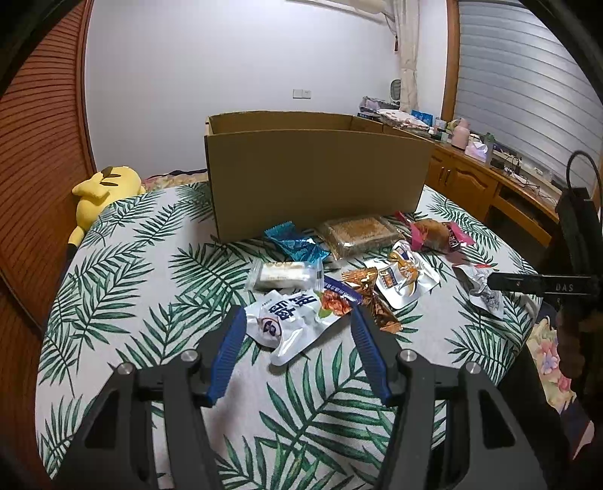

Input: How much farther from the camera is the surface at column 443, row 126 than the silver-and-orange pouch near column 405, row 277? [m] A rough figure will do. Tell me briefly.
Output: Something like 1.23 m.
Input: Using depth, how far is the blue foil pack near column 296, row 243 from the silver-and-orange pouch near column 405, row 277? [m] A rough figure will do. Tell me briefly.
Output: Roughly 0.12 m.
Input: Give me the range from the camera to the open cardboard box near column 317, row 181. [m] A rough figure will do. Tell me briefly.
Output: About 0.25 m from the camera.
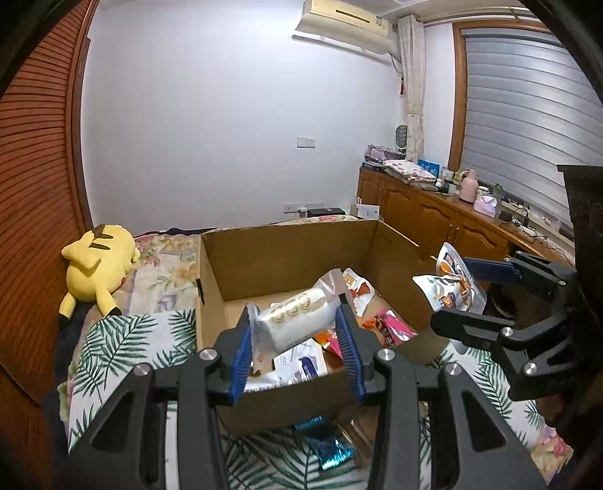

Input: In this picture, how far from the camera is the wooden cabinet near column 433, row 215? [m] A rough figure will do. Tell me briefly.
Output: Depth: 1.42 m.
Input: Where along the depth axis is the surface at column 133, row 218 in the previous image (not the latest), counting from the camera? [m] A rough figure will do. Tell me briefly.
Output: 0.29 m or so.
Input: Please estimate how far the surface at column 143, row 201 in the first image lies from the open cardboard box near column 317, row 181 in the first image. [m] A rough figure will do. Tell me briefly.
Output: Best guess: 0.31 m.
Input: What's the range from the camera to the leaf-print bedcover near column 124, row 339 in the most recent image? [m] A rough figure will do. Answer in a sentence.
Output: It's roughly 0.25 m from the lens.
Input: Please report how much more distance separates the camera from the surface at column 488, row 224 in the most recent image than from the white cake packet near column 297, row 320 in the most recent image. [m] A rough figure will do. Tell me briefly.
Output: Looks like 0.90 m.
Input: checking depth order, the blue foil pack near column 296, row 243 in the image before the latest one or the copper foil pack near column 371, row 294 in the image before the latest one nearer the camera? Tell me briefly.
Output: Should be the copper foil pack.
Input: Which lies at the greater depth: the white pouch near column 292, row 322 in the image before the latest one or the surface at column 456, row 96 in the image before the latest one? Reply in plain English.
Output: Farther: the surface at column 456, row 96 in the image before the latest one
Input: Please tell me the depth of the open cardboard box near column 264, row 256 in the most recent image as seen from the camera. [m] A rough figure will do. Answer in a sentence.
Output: I'd say 0.35 m.
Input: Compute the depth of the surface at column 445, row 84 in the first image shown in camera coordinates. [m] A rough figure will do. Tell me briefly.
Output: 1.29 m or so.
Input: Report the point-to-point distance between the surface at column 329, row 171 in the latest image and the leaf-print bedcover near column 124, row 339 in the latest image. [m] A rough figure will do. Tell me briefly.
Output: Somewhere around 2.09 m.
